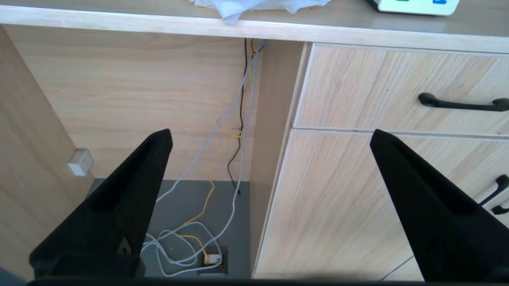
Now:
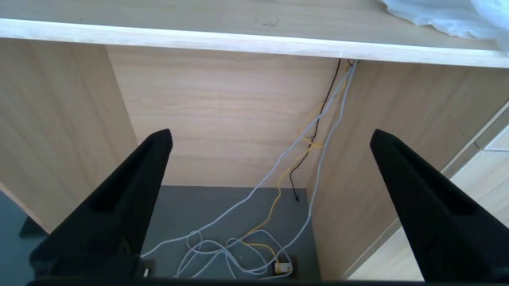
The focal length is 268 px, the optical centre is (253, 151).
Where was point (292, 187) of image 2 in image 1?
[230, 179]
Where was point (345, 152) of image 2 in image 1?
[258, 142]
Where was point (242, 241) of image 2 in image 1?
[175, 232]
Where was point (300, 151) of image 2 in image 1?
[232, 143]
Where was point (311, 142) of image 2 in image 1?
[237, 133]
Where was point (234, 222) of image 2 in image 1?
[170, 214]
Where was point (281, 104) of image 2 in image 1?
[201, 94]
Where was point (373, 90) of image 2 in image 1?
[267, 77]
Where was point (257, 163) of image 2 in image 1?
[194, 155]
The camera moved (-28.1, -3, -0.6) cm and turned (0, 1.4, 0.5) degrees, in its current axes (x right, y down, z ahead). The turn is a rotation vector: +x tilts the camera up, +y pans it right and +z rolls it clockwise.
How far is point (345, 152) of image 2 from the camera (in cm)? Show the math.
Same point in image 1: (258, 142)
Lens distortion: small
With the camera's turn undone = (258, 142) rotated by (0, -1.4, -0.5) degrees = (251, 142)
Disparity in x = 251 − 345 = -94 px
Pixels from centre = 251 − 253 = -2 px
Depth = (focal length × move right − pixels from centre × move ahead) / disparity = (268 × (-28.1) − (-2) × (-0.6)) / (-94) = (-7530.8 − 1.2) / (-94) = -7532 / (-94) = 80.1 cm
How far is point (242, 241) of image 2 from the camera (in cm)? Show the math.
Same point in image 1: (175, 232)
Lens distortion: small
With the camera's turn undone = (175, 232) rotated by (0, -1.4, -0.5) degrees = (169, 233)
Disparity in x = 169 − 242 = -73 px
Pixels from centre = 169 − 253 = -84 px
Depth = (focal length × move right − pixels from centre × move ahead) / disparity = (268 × (-28.1) − (-84) × (-0.6)) / (-73) = (-7530.8 − 50.4) / (-73) = -7581.2 / (-73) = 103.9 cm
